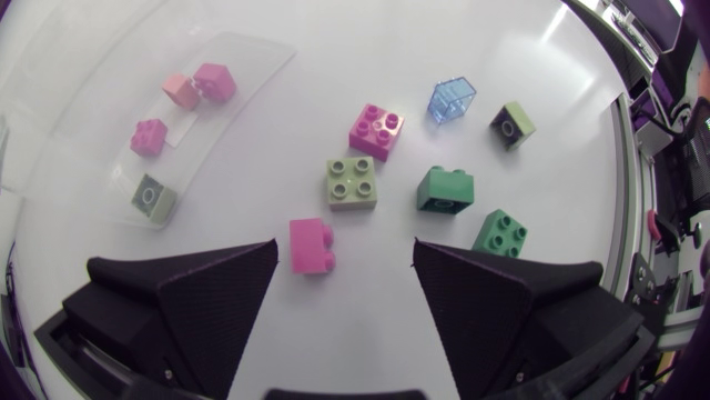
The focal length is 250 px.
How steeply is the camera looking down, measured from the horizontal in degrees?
73

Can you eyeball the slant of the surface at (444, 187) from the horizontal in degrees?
0

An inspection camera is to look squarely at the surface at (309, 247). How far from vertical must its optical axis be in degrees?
0

